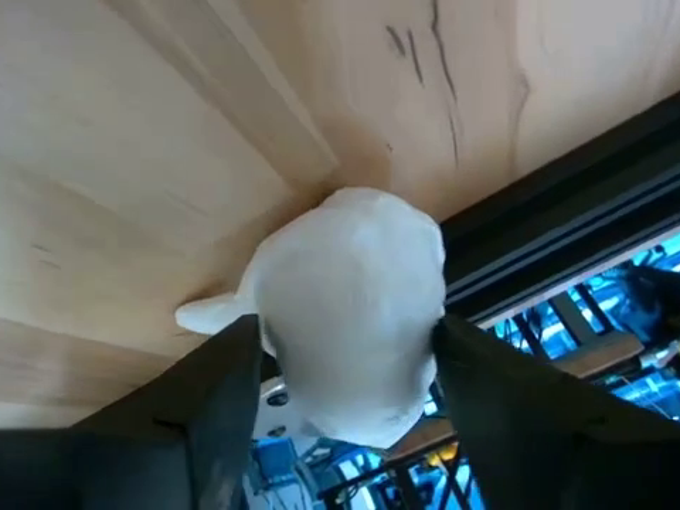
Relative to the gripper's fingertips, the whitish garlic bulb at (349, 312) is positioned 1 mm left, 10 mm up and 8 mm back.
